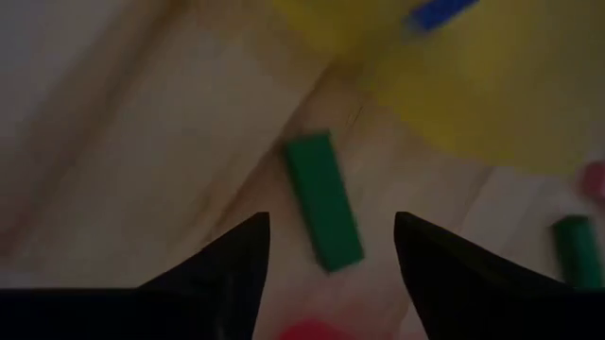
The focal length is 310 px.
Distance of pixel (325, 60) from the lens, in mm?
174
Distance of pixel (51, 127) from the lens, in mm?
135
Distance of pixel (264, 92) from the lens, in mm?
164
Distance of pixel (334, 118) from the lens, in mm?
179
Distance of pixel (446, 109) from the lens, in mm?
205
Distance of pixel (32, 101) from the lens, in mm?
132
